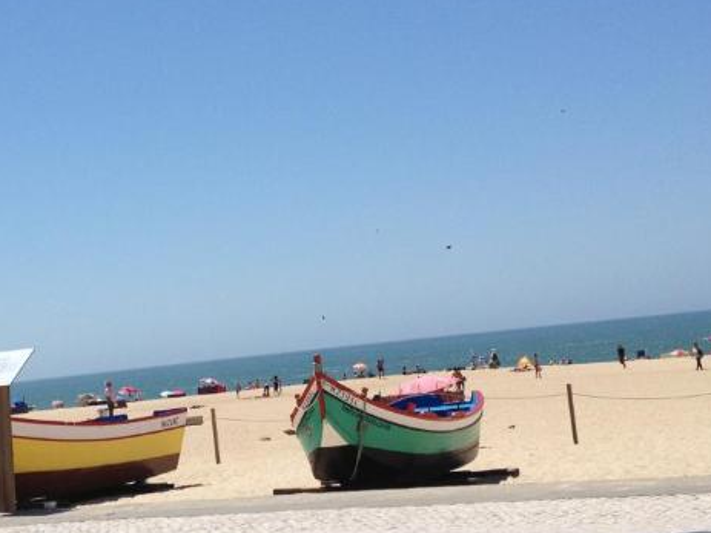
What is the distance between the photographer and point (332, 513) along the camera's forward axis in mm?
9060

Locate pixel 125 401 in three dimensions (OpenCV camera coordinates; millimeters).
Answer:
(-15872, 9293, 74808)

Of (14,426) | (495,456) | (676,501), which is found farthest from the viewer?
(495,456)

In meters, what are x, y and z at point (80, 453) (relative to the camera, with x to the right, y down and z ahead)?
(-4.37, 2.98, 17.25)

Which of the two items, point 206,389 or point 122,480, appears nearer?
point 122,480

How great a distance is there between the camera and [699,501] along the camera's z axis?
26.4 feet

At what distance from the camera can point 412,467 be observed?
657 inches

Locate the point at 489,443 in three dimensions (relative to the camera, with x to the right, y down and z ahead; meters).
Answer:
(2.97, 3.99, 26.00)

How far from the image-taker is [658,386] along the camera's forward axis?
144 ft

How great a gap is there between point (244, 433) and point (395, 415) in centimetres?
1992

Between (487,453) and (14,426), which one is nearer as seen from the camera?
(14,426)

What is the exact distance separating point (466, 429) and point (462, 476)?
2.32m

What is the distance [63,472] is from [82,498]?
1201 millimetres

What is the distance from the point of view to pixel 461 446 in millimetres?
18234

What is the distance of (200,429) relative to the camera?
128 ft

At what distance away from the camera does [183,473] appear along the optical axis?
75.2 feet

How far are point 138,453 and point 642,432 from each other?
11617mm

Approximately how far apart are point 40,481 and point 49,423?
2.93 ft

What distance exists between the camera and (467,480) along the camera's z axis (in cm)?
1549

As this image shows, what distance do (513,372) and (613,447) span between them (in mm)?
44674

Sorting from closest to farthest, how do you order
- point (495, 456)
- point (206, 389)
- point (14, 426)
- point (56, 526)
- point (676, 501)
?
point (676, 501), point (56, 526), point (14, 426), point (495, 456), point (206, 389)

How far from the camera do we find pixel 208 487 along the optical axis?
61.9 feet

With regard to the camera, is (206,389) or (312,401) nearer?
(312,401)
